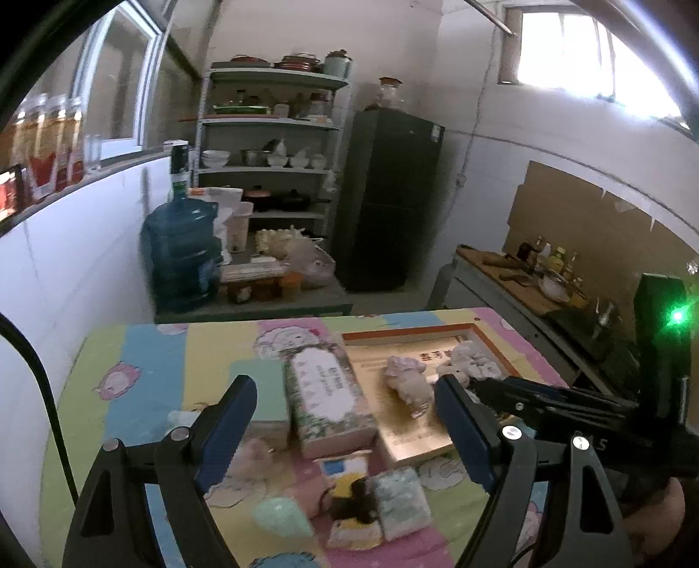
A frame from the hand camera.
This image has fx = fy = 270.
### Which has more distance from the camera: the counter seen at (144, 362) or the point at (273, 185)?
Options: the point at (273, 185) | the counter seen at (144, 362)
the point at (273, 185)

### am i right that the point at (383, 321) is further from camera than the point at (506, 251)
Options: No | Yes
No

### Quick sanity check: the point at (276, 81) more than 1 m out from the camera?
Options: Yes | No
Yes

